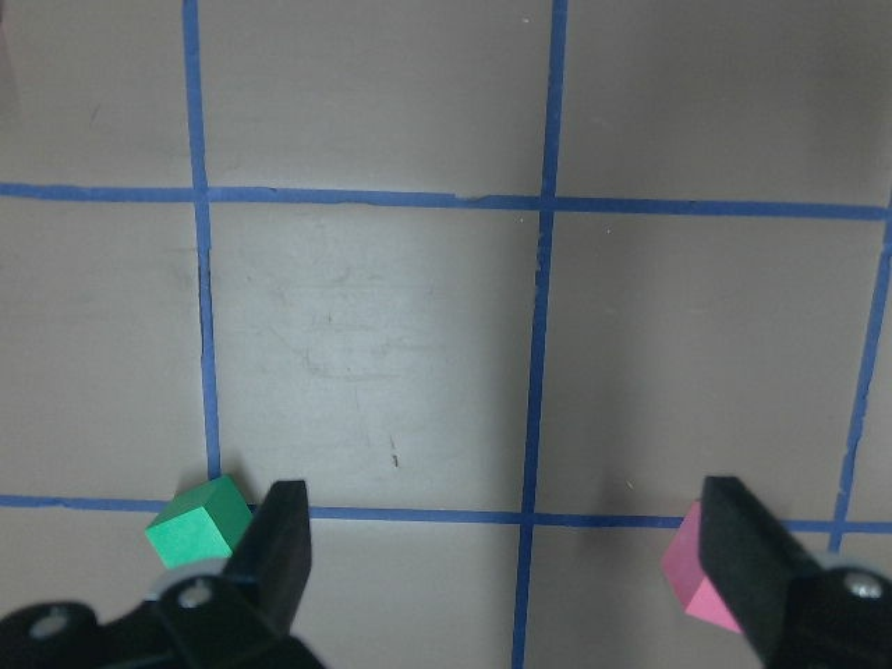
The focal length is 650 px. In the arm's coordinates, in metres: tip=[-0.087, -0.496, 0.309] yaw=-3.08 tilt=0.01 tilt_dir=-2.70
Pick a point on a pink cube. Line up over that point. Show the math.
Pink cube: pixel (694, 591)
Going straight down, the gripper lands at: (479, 299)
Error right in the picture ≈ 0.146 m
Error up in the picture ≈ -0.200 m
Picture right, in the arm's axes = (cos(yaw), sin(yaw)) = (cos(-3.08), sin(-3.08)) = (-0.998, -0.062)
Picture up, in the arm's axes = (-sin(yaw), cos(yaw)) = (0.062, -0.998)
Move = error right * picture right + error up * picture up = 0.146 * (-0.998, -0.062) + (-0.200) * (0.062, -0.998) = (-0.158, 0.191) m
Goal = tip + move = (-0.087, -0.496) + (-0.158, 0.191) = (-0.245, -0.305) m
Distance to move = sqrt((-0.158)^2 + 0.191^2) = 0.248 m
Lined up before the move (within 0.02 m)? 0.248 >= 0.02, so no
